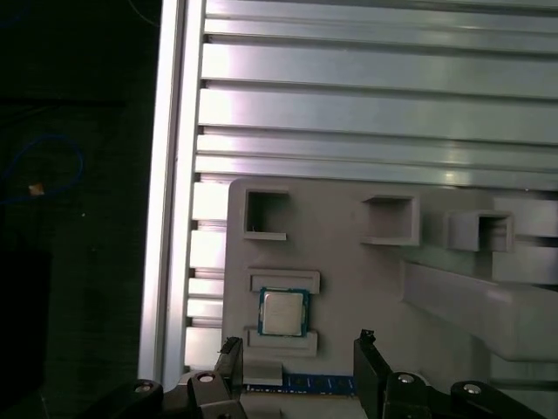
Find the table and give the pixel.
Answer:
(349, 113)

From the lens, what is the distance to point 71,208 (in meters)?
1.146

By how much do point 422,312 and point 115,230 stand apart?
3.555 feet

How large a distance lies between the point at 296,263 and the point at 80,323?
3.683 feet

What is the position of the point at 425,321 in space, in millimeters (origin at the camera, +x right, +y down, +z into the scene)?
(120, 87, 279)

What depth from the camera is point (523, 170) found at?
293 millimetres

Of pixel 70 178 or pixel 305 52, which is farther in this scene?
pixel 70 178

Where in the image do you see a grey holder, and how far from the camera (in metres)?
(349, 261), 0.280 metres

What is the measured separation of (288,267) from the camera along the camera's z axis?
0.919 ft

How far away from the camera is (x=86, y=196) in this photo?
1.147 meters

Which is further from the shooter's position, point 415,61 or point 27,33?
point 27,33

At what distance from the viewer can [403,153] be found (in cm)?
29.2

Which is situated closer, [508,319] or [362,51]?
[508,319]

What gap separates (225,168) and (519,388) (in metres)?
0.306

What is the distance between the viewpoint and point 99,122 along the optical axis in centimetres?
115.6

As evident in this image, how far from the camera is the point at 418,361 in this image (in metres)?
0.277

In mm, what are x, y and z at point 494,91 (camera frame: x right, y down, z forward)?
(186, -105, 293)

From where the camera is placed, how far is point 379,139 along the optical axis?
0.293 metres

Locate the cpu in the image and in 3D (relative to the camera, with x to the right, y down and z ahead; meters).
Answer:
(282, 312), at (0.004, 0.075, 0.264)

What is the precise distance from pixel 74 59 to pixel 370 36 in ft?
4.008
